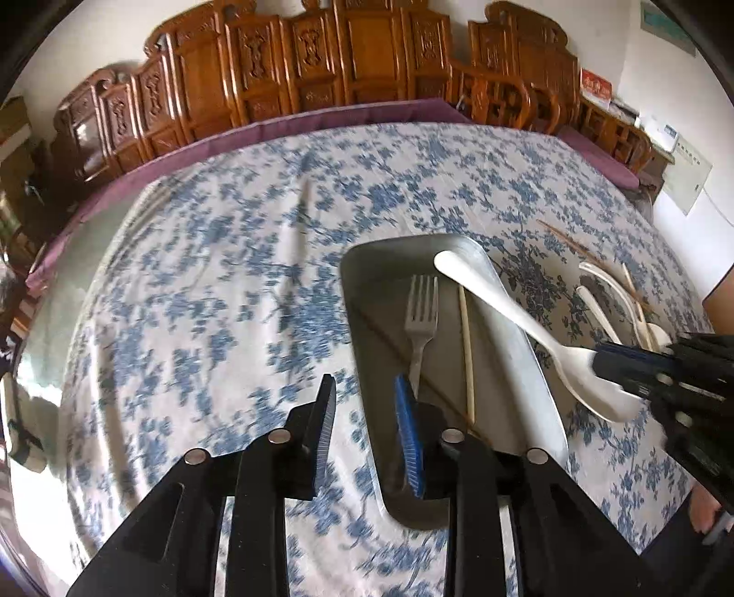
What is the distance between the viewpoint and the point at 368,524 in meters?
0.157

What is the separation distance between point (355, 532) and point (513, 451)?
132 mm

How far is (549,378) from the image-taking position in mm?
208

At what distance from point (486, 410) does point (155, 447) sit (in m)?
0.288

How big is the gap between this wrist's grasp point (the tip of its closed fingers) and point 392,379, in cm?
8.8

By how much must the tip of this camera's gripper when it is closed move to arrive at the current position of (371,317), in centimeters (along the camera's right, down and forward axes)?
(0.4, -3.1, 11.3)

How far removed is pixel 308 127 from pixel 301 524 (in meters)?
0.995

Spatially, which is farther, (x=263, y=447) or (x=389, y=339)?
(x=389, y=339)

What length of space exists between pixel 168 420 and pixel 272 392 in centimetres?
11.0

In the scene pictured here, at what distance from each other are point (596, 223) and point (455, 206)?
260 millimetres

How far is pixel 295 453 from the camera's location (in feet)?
0.248

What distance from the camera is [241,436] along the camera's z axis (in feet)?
0.630

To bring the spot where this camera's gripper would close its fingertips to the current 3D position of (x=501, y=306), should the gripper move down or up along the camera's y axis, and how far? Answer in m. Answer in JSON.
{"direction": "up", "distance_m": 0.038}

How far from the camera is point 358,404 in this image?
207 millimetres

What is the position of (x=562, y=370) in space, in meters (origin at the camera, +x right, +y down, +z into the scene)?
(0.111, 0.033, 0.130)

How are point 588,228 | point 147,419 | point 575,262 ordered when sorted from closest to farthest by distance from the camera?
1. point 147,419
2. point 575,262
3. point 588,228

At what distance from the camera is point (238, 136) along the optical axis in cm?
80.8

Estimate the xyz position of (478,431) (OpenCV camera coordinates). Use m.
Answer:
(0.085, 0.090, 0.189)

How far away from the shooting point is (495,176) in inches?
15.12

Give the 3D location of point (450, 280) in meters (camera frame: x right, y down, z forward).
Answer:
(0.080, -0.031, 0.261)

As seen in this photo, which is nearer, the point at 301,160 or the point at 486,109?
the point at 301,160

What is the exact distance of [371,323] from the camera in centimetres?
24.1

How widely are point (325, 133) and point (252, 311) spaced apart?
42.7 cm

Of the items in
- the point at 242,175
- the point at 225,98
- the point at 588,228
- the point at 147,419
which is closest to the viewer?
the point at 147,419

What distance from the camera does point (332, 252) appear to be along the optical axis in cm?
29.3

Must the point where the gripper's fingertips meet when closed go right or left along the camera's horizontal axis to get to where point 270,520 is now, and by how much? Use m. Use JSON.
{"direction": "left", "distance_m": 0.021}

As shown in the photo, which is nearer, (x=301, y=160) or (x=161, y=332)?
(x=161, y=332)
